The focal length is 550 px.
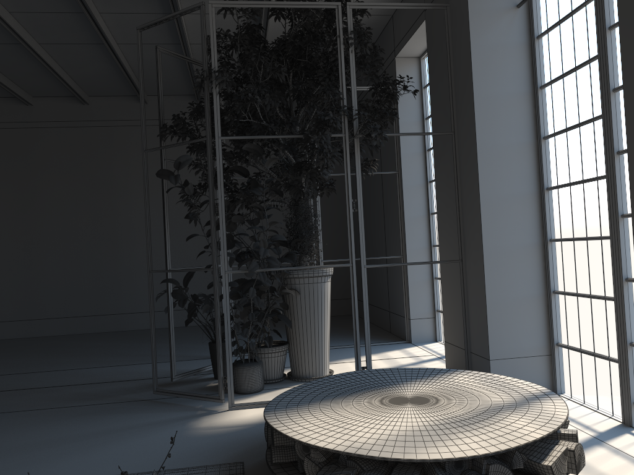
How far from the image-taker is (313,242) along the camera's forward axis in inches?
221

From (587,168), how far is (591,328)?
1173 mm

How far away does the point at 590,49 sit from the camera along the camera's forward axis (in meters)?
3.88

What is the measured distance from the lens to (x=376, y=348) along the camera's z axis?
6925 millimetres

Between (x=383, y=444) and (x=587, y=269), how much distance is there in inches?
93.6

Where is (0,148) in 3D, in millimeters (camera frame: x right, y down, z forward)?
(-5654, -1600, 9821)

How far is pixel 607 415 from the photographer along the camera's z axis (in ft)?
12.6

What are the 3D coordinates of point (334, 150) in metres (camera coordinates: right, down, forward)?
(0.14, -0.74, 4.66)

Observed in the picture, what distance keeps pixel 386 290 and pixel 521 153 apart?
408 cm

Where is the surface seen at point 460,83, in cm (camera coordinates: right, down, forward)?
(124, -132, 472)

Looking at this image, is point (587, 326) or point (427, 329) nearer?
point (587, 326)

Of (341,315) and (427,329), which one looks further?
(341,315)

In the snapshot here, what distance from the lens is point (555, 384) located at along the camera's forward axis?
4479mm

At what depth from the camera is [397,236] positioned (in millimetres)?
7524

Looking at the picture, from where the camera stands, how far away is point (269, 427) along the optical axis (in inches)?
124

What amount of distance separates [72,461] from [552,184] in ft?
13.3

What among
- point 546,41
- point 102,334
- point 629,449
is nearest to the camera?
point 629,449

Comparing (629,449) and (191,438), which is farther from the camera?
(191,438)

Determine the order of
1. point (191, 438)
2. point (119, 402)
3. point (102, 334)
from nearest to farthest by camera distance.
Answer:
point (191, 438) → point (119, 402) → point (102, 334)

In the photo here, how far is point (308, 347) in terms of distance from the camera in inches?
212

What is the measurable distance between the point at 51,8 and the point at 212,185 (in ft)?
12.5

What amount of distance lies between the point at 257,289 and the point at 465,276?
205cm

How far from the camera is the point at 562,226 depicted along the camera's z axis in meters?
4.32
